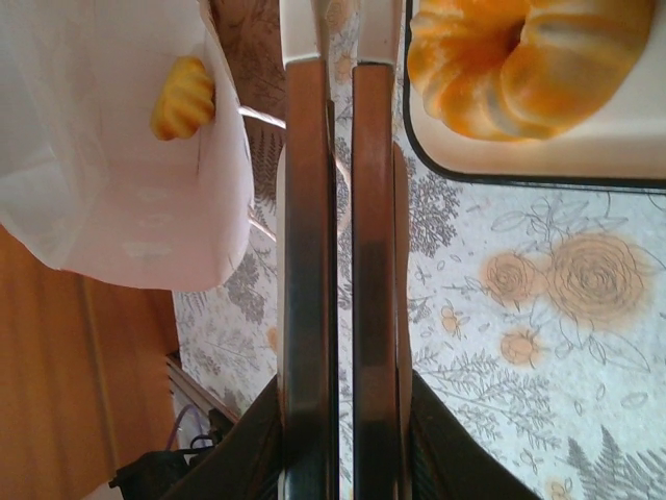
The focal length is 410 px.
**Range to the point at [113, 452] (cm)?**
73.8 cm

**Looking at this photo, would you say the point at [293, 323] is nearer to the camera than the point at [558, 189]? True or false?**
True

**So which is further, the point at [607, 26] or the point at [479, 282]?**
The point at [479, 282]

